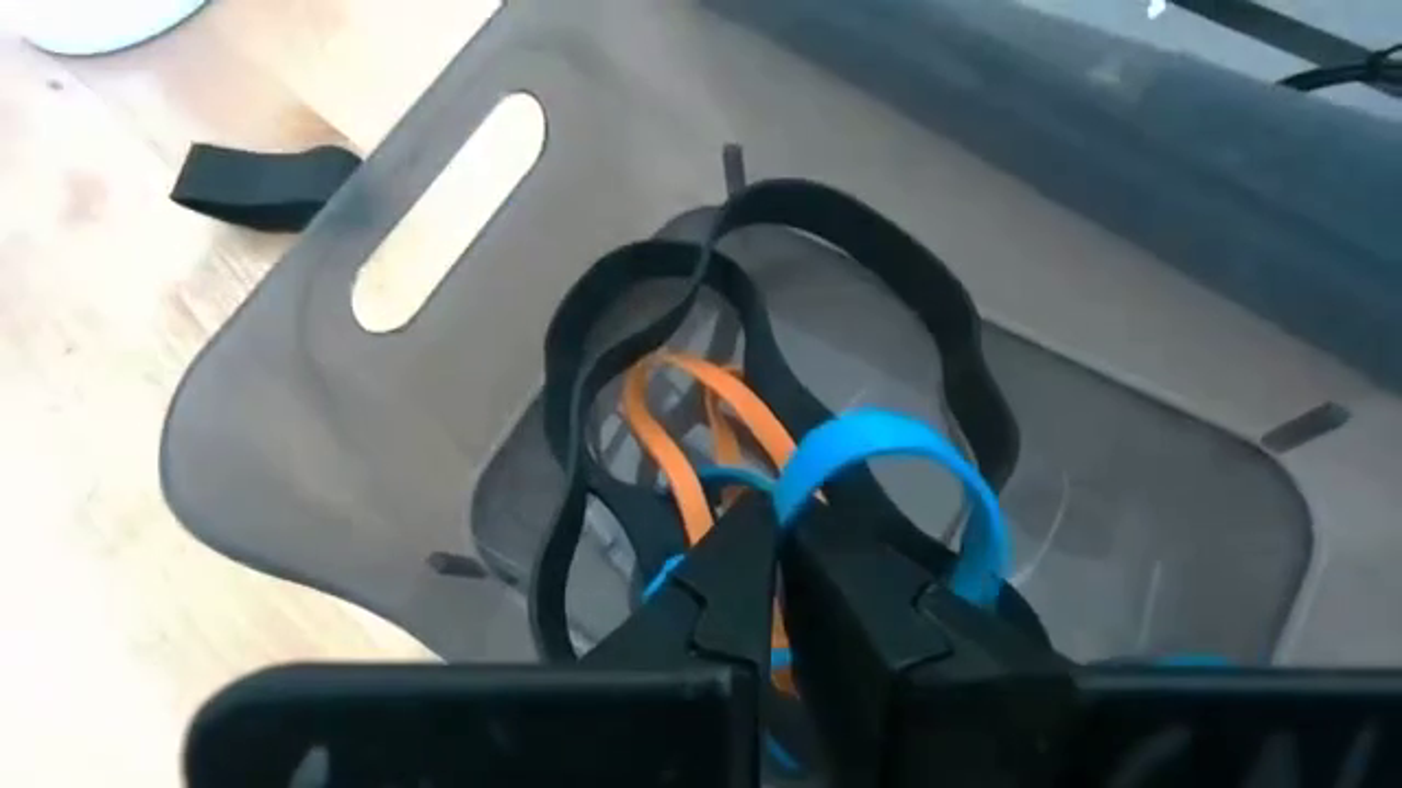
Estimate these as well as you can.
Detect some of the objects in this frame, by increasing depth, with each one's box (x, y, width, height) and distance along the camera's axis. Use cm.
1. orange rubber band: [620, 350, 175, 344]; 15.8 cm
2. gray plastic bin: [162, 0, 1240, 665]; 16.5 cm
3. black elastic band: [528, 179, 491, 482]; 17.4 cm
4. black elastic band: [171, 144, 190, 88]; 20.9 cm

